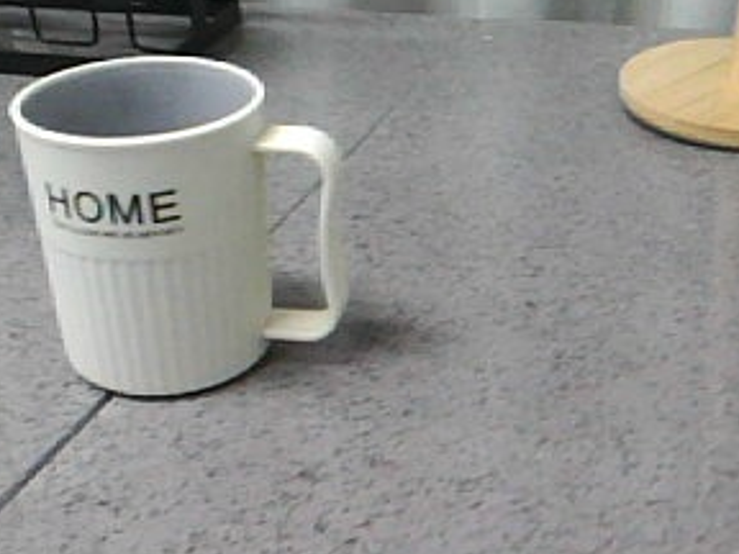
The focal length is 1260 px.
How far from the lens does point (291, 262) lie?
0.520 metres

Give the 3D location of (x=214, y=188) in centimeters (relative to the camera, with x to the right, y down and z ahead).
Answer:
(-4.9, -2.8, 39.7)

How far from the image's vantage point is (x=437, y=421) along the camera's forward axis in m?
0.416

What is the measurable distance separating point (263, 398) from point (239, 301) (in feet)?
0.115

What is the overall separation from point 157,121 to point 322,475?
0.144 metres

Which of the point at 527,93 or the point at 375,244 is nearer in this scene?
the point at 375,244

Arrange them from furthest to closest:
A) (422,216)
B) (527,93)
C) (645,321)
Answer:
1. (527,93)
2. (422,216)
3. (645,321)

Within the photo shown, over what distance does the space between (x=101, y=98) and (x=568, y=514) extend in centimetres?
21.4

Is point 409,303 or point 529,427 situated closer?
point 529,427

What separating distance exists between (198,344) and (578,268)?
167 mm

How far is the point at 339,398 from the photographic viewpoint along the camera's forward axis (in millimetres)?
430

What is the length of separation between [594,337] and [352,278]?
0.101 metres

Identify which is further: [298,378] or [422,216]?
[422,216]

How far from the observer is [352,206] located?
0.569 metres

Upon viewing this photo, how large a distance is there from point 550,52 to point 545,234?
0.781 feet

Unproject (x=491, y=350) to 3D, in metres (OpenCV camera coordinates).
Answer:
(0.044, 0.026, 0.455)

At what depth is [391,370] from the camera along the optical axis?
1.458ft

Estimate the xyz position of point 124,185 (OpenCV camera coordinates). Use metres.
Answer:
(-0.075, -0.028, 0.386)

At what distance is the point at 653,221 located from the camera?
544 millimetres

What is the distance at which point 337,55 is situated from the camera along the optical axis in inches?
29.71

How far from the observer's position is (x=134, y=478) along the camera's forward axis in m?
0.393

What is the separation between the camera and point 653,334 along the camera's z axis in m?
0.462

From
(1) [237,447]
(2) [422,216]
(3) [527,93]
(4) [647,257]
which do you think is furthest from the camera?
(3) [527,93]
